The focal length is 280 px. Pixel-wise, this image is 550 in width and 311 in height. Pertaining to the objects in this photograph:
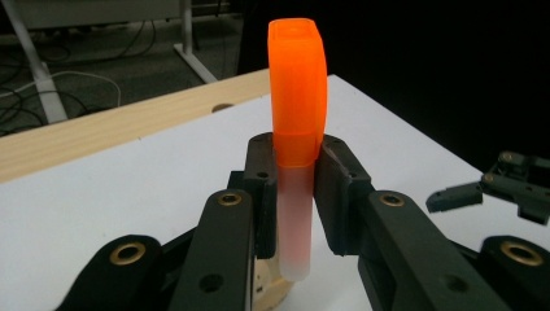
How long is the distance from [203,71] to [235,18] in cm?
90.9

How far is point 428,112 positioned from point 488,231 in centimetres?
52.0

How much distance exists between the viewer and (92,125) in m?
0.386

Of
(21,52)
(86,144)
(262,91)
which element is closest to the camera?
(86,144)

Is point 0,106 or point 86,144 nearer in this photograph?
point 86,144

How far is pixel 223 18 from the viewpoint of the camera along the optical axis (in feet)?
7.221

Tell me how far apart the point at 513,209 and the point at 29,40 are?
1675mm

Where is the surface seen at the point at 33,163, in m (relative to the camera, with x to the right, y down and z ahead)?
(-0.284, 0.010, 0.327)

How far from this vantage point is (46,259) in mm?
242

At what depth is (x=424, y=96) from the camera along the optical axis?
0.789 metres

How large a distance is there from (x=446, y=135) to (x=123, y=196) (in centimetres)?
79.9

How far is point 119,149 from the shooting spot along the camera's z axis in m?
0.339

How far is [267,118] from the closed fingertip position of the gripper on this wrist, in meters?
0.325

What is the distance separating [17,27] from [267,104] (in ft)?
4.253

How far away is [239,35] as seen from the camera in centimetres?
204.6

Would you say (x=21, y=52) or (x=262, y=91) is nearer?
(x=262, y=91)

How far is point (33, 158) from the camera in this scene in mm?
332

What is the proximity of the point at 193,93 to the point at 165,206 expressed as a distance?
23.9cm

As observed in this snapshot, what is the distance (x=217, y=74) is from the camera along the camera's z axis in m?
1.634

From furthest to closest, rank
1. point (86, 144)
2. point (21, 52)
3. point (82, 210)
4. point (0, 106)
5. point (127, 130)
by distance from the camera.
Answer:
point (21, 52) → point (0, 106) → point (127, 130) → point (86, 144) → point (82, 210)

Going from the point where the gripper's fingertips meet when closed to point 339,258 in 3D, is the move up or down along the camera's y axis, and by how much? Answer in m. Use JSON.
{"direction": "down", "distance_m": 0.106}

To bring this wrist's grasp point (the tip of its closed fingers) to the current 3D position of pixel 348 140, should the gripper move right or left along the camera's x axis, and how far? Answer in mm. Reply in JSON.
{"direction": "right", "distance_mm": 103}

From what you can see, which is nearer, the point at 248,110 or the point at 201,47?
the point at 248,110

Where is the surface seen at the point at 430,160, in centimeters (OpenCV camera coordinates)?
(24.2, 0.7, 43.7)

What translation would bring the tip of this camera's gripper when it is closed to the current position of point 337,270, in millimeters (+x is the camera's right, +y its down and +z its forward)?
(54, 114, 173)

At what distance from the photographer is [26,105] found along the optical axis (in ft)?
3.954

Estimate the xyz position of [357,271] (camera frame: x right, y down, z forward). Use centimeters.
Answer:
(8.4, 11.8, 28.6)
